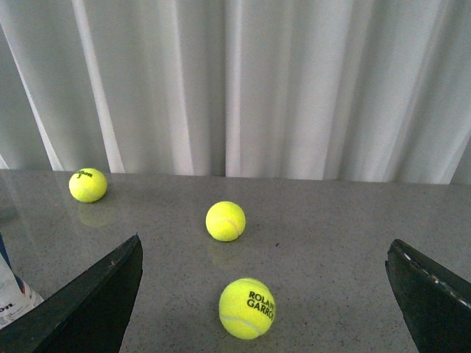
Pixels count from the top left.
In the wrist view, how should the gripper be shifted to sit in line with the can at x=12, y=294? Roughly is fine. Reply in plain English.
=> You'd go 24 centimetres to the left and 18 centimetres down.
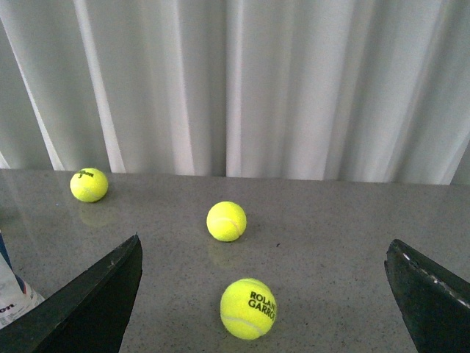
In the wrist view, how should the gripper be shifted to sit in line with the can? Roughly is fine. Reply in plain English.
=> You'd go 24 centimetres to the left and 18 centimetres down.
